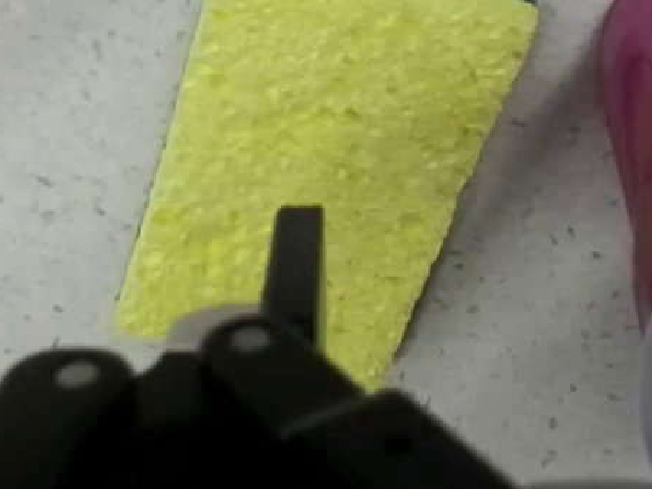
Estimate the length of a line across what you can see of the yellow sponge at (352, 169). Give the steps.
Real size ≈ 6.7 cm
Edge pixels: (171, 116), (458, 200)
Size in the image = √((458 − 171)² + (200 − 116)²) = 299 px
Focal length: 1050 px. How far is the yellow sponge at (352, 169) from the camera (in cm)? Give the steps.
Distance from the camera = focal length × real size ÷ size in the image = 1050 × 6.7 ÷ 299 = 23.5 cm
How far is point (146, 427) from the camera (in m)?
0.112
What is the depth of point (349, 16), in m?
0.221
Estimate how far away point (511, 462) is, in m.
0.302
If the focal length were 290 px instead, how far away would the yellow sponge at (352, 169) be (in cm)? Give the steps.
Distance from the camera = focal length × real size ÷ size in the image = 290 × 6.7 ÷ 299 = 6.5 cm
